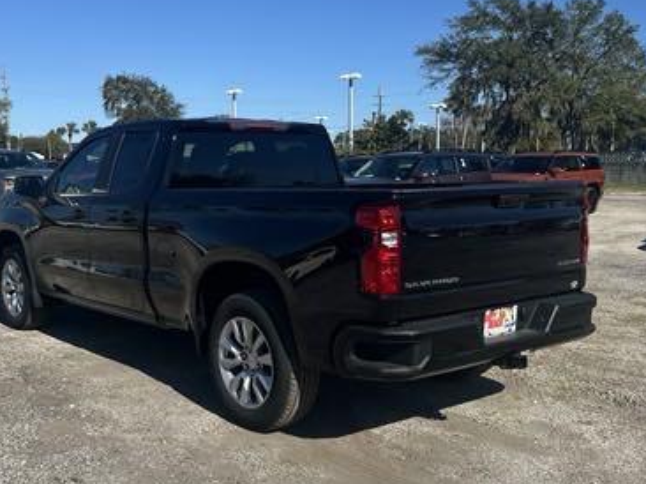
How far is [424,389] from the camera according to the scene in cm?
599

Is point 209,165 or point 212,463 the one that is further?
point 209,165

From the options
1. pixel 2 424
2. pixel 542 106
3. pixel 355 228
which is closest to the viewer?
pixel 355 228

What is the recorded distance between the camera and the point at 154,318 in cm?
601

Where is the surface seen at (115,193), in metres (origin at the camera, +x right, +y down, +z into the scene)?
(-1.53, -0.36, 6.31)

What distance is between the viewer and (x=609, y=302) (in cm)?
955

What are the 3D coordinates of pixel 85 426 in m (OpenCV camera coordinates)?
(-1.45, 1.13, 5.17)

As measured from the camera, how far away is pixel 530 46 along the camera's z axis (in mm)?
62041

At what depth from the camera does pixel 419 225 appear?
14.5ft

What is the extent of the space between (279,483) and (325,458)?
0.42 meters

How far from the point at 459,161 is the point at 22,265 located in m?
15.4

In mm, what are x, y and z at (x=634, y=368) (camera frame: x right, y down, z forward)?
(2377, 969, 6763)

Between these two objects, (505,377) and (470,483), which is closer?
(470,483)

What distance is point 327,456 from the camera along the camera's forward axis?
15.6 ft

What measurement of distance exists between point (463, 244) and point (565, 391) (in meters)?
2.00

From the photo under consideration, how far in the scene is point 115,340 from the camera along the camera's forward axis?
7.49m

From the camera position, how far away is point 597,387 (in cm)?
619

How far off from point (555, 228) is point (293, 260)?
166 centimetres

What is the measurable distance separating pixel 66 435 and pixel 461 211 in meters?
2.64

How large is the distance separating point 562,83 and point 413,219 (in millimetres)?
59369

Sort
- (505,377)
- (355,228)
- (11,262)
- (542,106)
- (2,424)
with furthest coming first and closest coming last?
1. (542,106)
2. (11,262)
3. (505,377)
4. (2,424)
5. (355,228)

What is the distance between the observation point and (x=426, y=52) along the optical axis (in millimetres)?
63093
